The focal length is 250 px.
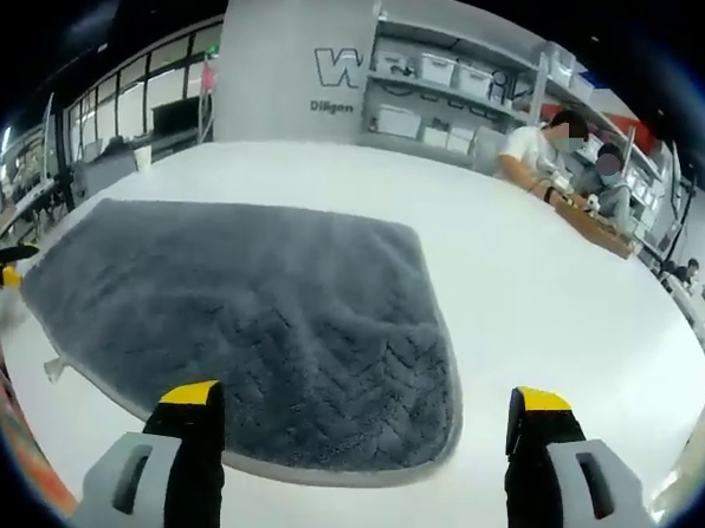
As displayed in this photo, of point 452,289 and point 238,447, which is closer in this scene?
point 238,447

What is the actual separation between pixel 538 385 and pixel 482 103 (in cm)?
223.4

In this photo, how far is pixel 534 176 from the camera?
3.021ft

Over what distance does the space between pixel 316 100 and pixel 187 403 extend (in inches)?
111.80

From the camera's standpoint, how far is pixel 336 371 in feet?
0.54

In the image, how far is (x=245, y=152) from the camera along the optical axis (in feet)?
2.50

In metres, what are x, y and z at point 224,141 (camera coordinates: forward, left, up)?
(2.381, 1.490, 1.443)

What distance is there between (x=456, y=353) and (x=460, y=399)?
0.04m

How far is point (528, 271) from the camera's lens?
0.33 metres

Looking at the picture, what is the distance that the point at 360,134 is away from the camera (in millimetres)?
1950

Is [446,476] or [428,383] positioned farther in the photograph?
[428,383]

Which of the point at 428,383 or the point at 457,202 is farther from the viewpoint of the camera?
the point at 457,202

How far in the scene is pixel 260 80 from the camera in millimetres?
2030

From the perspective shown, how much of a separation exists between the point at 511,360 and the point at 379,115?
7.578 feet

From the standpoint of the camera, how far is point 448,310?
236 millimetres

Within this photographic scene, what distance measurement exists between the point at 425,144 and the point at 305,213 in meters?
2.06

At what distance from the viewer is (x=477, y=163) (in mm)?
1311

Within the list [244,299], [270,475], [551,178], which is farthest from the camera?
[551,178]

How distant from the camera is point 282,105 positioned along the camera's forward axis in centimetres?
224.8

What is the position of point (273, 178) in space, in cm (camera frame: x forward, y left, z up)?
(51.6, 17.5, 19.0)

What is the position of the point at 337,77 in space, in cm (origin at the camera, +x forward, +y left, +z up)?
(208.2, 16.6, 196.0)

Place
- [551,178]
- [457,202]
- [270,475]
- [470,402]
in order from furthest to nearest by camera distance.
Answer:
[551,178], [457,202], [470,402], [270,475]

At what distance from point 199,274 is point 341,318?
157 millimetres
